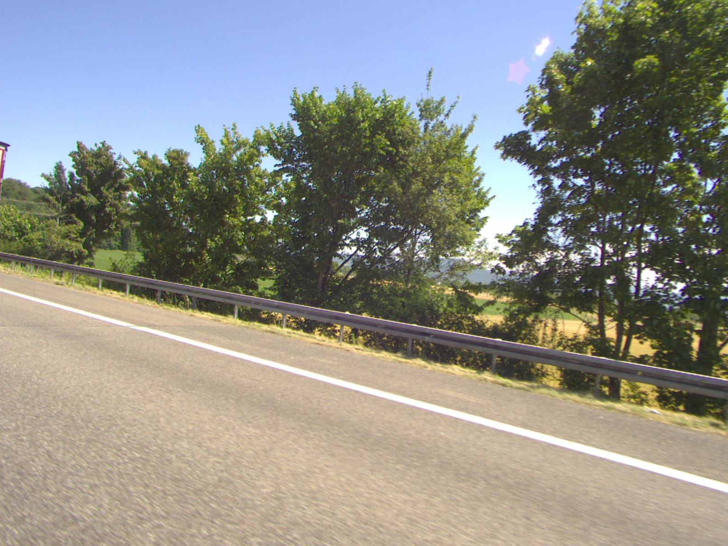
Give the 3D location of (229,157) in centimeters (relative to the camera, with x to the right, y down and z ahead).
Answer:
(-586, -486, 2014)

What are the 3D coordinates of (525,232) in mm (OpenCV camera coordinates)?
(4644, -1127, 12726)

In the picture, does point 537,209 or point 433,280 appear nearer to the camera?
point 537,209

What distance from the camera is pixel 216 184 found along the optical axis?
65.8 feet

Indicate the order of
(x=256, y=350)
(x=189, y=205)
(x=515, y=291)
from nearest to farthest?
(x=256, y=350) < (x=515, y=291) < (x=189, y=205)

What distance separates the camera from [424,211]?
15.7m

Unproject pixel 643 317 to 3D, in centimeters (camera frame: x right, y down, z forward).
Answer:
(666, 103, 1037)

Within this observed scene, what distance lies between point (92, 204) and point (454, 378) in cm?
2919

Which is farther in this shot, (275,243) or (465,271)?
(275,243)

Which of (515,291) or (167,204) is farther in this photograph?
(167,204)

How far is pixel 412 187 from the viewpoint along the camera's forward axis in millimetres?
13703

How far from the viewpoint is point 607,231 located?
38.6ft

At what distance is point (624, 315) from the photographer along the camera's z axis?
11137 millimetres

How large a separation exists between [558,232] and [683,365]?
432cm

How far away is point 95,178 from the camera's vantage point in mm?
31271

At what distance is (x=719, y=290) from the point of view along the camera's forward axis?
1018 cm

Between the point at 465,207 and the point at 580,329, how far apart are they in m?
4.93

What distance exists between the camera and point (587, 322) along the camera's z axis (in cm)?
1263

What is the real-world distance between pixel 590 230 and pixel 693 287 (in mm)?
3161

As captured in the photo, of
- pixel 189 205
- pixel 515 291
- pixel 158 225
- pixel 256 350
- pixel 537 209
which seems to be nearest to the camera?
pixel 256 350

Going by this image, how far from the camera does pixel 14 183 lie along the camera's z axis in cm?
1240

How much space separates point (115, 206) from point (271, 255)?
16875 mm

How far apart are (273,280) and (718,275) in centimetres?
1371
